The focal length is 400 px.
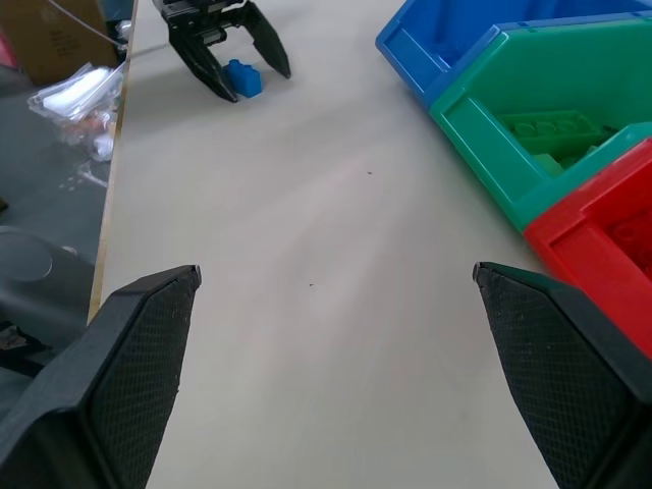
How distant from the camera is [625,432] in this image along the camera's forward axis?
0.06m

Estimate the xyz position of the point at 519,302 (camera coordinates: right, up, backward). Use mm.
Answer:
(41, -12, -83)

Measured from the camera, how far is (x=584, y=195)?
7.68 inches

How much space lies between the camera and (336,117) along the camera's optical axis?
34.1 centimetres

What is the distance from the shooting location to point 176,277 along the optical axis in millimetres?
90

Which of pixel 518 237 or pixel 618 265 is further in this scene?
pixel 518 237

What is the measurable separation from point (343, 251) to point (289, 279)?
0.04 m

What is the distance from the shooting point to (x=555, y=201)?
0.677 feet

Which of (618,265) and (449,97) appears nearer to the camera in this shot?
(618,265)

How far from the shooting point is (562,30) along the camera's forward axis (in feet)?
0.84

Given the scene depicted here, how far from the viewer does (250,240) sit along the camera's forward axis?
24.9cm

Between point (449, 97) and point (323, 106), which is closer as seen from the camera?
point (449, 97)

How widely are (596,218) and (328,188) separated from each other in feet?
0.52

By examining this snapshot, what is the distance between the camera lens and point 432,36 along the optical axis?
1.174 feet

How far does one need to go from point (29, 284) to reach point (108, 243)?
0.728 ft

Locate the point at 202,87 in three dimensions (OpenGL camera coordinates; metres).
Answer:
(-0.111, 0.147, -0.377)

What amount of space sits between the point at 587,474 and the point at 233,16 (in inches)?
15.51

